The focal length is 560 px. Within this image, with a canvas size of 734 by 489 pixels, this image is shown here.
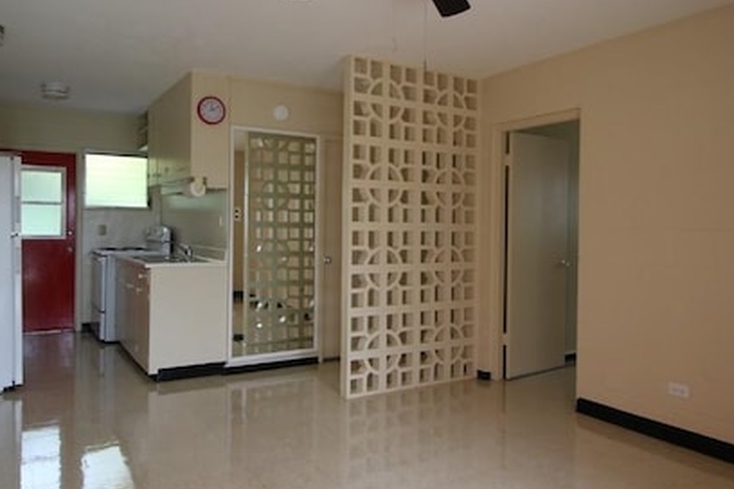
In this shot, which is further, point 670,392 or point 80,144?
point 80,144

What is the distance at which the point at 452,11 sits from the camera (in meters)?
2.52

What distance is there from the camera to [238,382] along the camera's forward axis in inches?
178

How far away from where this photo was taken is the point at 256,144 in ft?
15.9

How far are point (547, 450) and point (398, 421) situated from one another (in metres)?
0.95

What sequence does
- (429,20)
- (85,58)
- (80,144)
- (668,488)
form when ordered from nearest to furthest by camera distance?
1. (668,488)
2. (429,20)
3. (85,58)
4. (80,144)

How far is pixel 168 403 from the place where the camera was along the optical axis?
155 inches

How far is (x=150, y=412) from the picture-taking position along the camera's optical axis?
3.74 metres

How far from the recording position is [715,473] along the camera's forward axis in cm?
294

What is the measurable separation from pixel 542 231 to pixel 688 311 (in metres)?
1.72

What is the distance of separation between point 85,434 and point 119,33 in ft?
8.25

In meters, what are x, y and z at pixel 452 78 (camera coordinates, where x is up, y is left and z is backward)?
(1.37, -0.70, -4.57)

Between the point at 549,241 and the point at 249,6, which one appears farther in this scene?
the point at 549,241

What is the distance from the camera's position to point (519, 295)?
4749 millimetres

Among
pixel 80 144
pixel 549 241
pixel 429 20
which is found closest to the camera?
pixel 429 20

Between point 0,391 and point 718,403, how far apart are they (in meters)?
4.75

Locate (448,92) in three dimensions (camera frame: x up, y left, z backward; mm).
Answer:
(1244, -669, -4533)

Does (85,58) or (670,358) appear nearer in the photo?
(670,358)

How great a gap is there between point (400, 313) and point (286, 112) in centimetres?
203

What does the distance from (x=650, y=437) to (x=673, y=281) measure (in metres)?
0.97

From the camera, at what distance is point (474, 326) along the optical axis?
4784 mm

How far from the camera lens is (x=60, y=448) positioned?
123 inches

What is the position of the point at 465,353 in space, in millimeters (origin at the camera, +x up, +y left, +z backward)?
(-922, -834, -4769)
